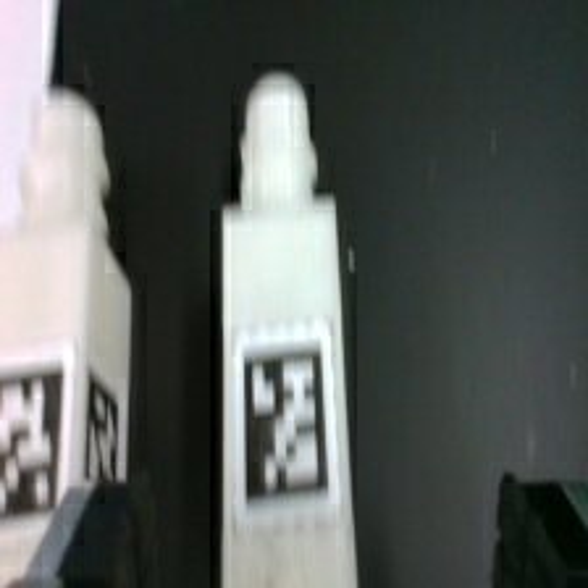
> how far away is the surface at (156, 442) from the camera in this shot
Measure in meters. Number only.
0.124
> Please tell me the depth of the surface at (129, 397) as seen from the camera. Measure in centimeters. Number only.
12.6
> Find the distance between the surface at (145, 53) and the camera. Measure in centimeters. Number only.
14.7
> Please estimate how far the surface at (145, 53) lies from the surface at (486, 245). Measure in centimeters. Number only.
12.3
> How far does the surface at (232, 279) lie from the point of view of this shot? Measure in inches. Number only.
4.1
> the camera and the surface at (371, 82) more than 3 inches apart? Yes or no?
Yes.
